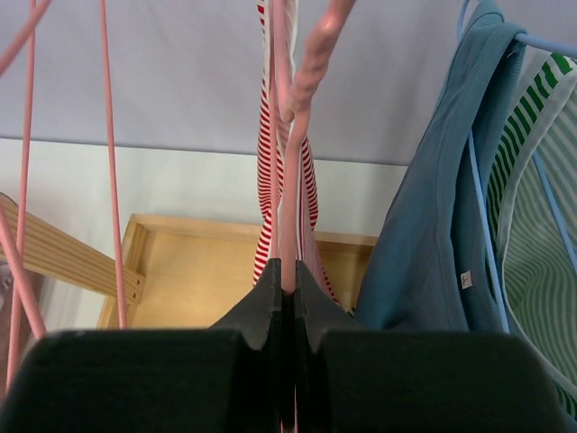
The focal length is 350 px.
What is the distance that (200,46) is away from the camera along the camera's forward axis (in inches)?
17.29

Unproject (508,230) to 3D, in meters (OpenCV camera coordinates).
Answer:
(0.175, 0.008, 0.284)

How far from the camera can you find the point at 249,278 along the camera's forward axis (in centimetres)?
58.0

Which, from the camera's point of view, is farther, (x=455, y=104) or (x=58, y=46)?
(x=58, y=46)

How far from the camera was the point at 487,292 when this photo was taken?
0.23 metres

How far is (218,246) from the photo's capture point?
1.970ft

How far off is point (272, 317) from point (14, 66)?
624mm

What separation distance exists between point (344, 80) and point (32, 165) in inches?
24.20

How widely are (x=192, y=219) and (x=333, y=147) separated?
0.27m

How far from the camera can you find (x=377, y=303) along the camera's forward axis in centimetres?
44.4

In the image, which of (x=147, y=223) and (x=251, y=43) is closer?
(x=251, y=43)

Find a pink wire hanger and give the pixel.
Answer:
(306,67)

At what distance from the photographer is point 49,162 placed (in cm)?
67.9

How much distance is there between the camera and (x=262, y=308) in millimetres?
91

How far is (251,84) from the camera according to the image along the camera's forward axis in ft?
1.62

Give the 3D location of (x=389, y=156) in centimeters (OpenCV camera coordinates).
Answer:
(17.4, -11.5, 63.3)

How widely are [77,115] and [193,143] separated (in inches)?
7.79

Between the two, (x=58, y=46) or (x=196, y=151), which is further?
(x=196, y=151)
